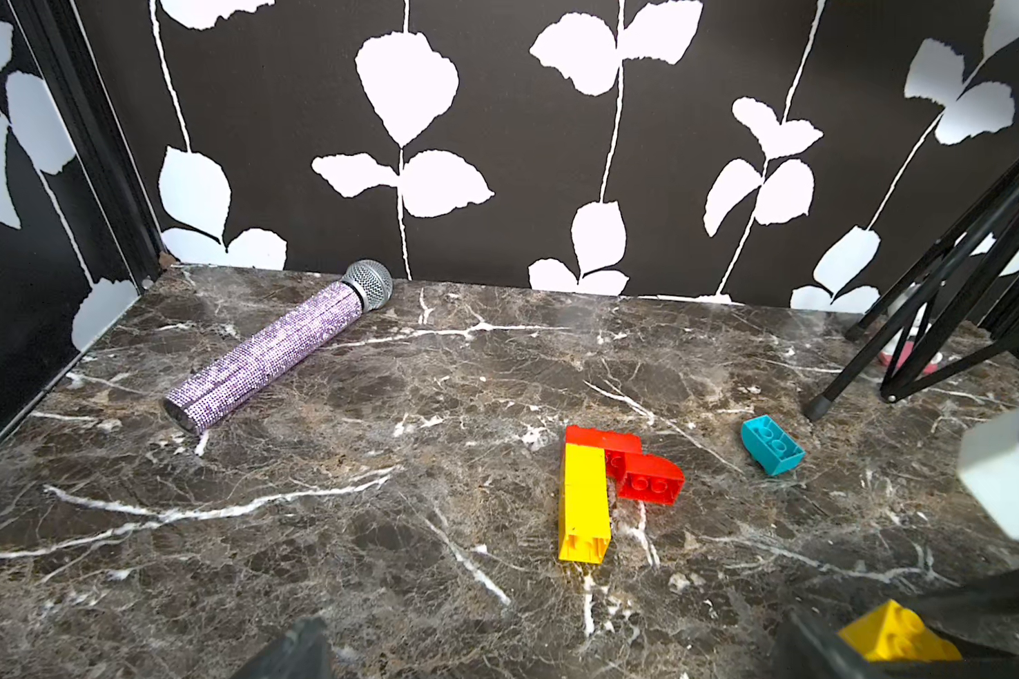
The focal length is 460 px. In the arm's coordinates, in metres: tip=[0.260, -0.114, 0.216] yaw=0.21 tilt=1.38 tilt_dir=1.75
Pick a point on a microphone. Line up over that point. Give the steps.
Microphone: pixel (268, 351)
Going straight down, the gripper lands: below the image
Gap right in the image ≈ -0.215 m
Gap up in the image ≈ 0.278 m
Image right, in the arm's axes = (cos(yaw), sin(yaw)) = (cos(0.21), sin(0.21)) = (0.978, 0.208)
Image up, in the arm's axes = (-sin(yaw), cos(yaw)) = (-0.208, 0.978)
Move = gap right * image right + gap up * image up = -0.215 * (0.978, 0.208) + 0.278 * (-0.208, 0.978) = (-0.268, 0.227) m
New position = tip + move = (0.260, -0.114) + (-0.268, 0.227) = (-0.008, 0.113) m
Distance to move = sqrt((-0.268)^2 + 0.227^2) = 0.351 m
Already lined up (within 0.02 m)? 0.351 >= 0.02, so no
